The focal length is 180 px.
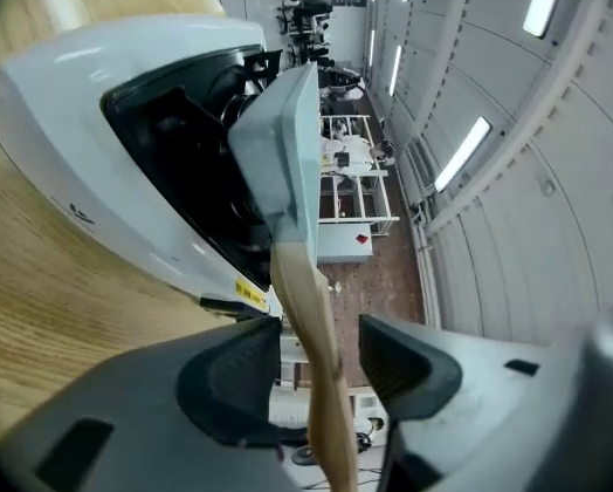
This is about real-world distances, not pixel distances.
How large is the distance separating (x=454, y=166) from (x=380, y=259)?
1.896 metres

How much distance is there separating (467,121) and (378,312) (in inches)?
126.43

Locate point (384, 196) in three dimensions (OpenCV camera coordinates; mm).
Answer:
(1317, -831, 2731)

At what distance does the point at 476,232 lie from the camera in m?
1.790

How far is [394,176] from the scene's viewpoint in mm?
3461

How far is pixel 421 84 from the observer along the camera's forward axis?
2.201 meters

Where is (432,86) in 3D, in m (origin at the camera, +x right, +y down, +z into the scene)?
(2.112, -2.667, 1.839)

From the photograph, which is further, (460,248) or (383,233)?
(383,233)

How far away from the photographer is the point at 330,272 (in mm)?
3026

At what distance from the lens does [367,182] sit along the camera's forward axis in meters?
3.459

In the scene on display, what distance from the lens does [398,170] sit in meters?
3.573

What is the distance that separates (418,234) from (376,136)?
2748mm

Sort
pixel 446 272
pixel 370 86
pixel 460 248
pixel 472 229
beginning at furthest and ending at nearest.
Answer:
pixel 370 86
pixel 446 272
pixel 460 248
pixel 472 229

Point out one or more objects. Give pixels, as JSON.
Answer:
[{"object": "stove", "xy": [81, 127]}, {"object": "handle", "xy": [315, 337]}, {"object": "pan", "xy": [287, 151]}]

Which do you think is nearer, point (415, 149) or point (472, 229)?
point (472, 229)

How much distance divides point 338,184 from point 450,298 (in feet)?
9.741

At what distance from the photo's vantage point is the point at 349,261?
9.807 ft

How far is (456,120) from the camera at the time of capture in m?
1.713
